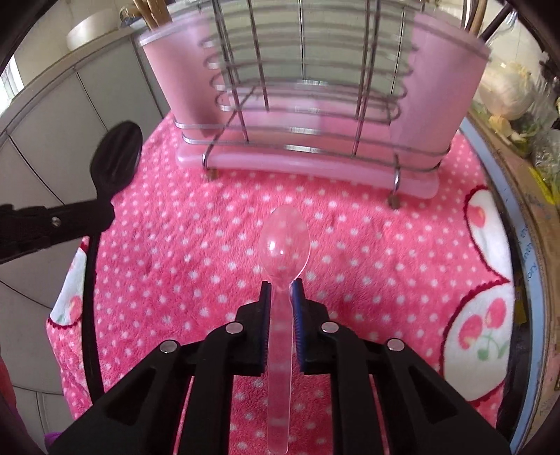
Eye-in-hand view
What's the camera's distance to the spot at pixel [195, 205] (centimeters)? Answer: 20.5 centimeters
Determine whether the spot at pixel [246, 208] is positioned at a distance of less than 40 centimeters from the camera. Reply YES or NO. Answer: YES
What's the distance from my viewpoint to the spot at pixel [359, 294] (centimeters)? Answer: 15.0 centimeters
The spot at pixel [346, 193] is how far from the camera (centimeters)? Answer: 19.9 centimeters
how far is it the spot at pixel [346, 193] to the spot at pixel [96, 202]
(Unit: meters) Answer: 0.202 meters
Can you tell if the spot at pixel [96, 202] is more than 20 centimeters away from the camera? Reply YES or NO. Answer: NO
